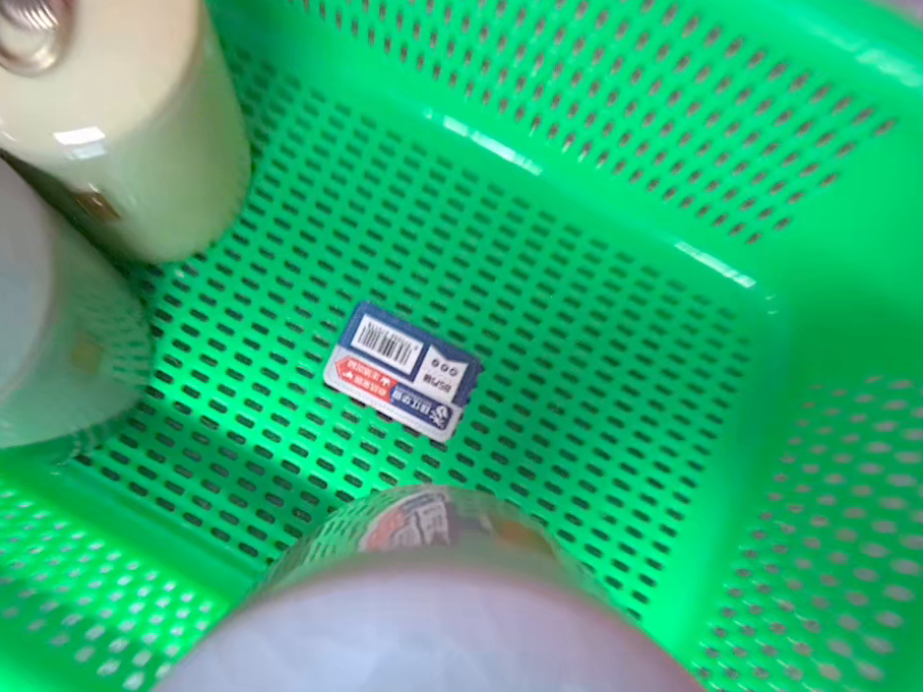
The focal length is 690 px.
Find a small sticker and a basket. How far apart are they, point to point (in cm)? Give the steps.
Small sticker: at (400, 369), depth ≈ 27.1 cm
Basket: at (745, 226), depth ≈ 26.2 cm
Difference in the image plane ≈ 14.2 cm
Depth difference = 27.1 - 26.2 = 0.9 cm
Straight-line distance = √(difference in the image plane² + depth difference²) = √(14.2² + 0.9²) = 14.2 cm
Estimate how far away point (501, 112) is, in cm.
27.2
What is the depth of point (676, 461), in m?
0.272
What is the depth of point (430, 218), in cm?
28.1
